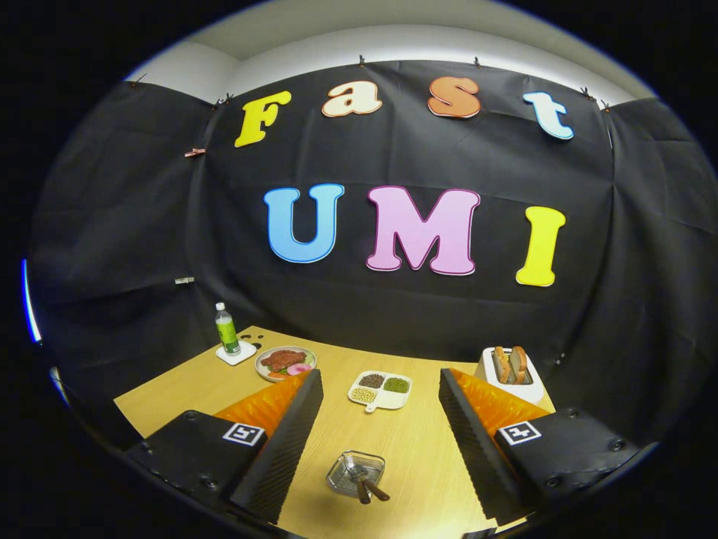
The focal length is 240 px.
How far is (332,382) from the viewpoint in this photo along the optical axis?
61.7cm

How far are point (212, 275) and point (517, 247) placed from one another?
1.22 meters

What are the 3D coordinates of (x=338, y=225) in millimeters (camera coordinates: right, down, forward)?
(-66, -158, 762)

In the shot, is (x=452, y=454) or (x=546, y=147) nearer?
(x=452, y=454)

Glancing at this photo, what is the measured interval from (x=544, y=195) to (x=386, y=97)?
1.983 feet

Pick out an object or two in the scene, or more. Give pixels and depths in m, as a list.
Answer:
- white divided tray (380, 390): 0.550 m
- table (417, 450): 0.338 m
- white toaster (511, 370): 0.356 m
- white coaster (236, 353): 0.739 m

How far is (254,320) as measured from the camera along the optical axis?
3.295ft

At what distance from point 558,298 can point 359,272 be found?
654mm

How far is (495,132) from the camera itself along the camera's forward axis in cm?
52.9

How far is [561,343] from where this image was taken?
0.59m

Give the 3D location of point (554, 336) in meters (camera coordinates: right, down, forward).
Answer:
(0.648, 0.254, 0.598)

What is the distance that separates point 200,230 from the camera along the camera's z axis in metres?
0.97

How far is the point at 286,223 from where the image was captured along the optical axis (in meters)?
0.82

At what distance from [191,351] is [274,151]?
1.12 meters

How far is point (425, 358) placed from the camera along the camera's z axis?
2.516ft

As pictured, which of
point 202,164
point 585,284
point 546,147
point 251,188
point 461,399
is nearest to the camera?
point 461,399

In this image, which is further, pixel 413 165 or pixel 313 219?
pixel 313 219

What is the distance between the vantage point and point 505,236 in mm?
600
